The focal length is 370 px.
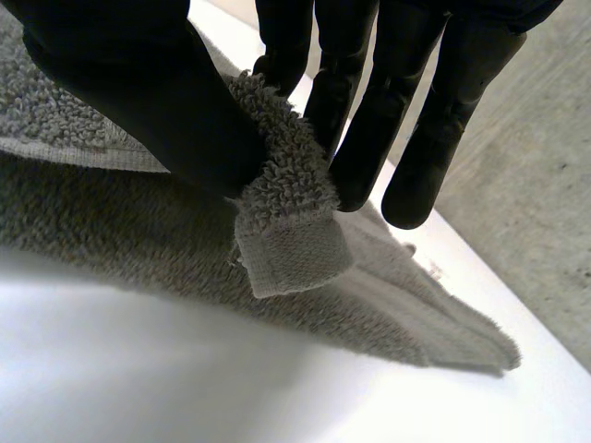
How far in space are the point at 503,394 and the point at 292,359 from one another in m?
0.20

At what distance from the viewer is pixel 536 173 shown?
46.8cm

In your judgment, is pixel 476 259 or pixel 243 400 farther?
pixel 476 259

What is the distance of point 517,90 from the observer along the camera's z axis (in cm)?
49.0

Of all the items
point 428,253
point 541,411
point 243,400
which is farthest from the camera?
point 428,253

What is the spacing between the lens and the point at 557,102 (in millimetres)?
458

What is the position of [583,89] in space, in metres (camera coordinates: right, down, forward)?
(0.356, -0.159, 0.441)

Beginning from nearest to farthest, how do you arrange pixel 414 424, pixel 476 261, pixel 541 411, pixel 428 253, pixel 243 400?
pixel 243 400 < pixel 414 424 < pixel 541 411 < pixel 428 253 < pixel 476 261

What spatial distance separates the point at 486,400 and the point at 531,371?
0.12 meters

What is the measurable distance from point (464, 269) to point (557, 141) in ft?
0.68

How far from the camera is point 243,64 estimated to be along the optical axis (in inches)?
21.24

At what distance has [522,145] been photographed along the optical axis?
0.48 meters

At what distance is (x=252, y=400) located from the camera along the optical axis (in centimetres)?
14.5

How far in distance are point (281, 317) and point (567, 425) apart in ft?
0.95

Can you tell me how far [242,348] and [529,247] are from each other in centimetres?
45.2

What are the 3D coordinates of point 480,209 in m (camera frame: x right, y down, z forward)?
(0.267, -0.012, 0.513)

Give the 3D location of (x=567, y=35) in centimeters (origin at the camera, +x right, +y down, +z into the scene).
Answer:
(34.8, -23.2, 45.6)

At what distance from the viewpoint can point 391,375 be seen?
0.20m

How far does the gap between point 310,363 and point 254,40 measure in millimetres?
700

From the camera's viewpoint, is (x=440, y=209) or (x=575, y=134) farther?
(x=440, y=209)

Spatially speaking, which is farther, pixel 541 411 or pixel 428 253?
pixel 428 253

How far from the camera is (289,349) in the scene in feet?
0.57

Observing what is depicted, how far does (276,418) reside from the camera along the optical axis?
14.4 cm
